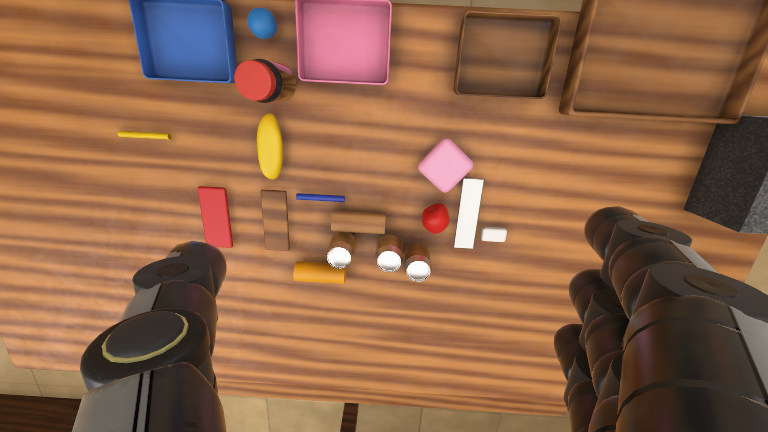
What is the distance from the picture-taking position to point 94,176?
2.304 feet

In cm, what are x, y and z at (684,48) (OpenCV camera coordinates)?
(52.2, -29.1, 57.8)

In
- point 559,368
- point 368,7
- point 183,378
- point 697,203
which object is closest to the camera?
point 183,378

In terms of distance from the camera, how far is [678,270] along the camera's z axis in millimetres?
85

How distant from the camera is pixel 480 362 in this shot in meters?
0.845

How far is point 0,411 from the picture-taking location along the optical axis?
6.155ft

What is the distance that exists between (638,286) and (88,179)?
36.75 inches

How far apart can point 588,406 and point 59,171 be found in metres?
0.969

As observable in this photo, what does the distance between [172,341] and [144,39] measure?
28.10 inches

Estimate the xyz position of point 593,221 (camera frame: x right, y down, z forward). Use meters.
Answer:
(0.088, 0.002, 0.139)

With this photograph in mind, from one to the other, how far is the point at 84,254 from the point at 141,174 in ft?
0.871

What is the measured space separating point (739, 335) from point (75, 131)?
3.076 ft

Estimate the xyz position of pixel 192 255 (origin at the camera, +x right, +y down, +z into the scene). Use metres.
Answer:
(-0.081, 0.017, 0.141)

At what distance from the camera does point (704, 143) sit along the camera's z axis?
0.640 metres

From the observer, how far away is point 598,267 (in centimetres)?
74.0

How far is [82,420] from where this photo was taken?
0.072 metres

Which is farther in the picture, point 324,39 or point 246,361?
point 246,361

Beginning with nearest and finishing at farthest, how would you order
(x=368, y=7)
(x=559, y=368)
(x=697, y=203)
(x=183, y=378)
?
(x=183, y=378), (x=368, y=7), (x=697, y=203), (x=559, y=368)

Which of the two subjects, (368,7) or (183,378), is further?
(368,7)

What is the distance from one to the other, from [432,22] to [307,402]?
202.4 cm

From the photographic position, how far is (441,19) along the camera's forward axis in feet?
1.905

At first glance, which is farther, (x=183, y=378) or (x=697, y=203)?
(x=697, y=203)

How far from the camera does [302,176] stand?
2.257ft
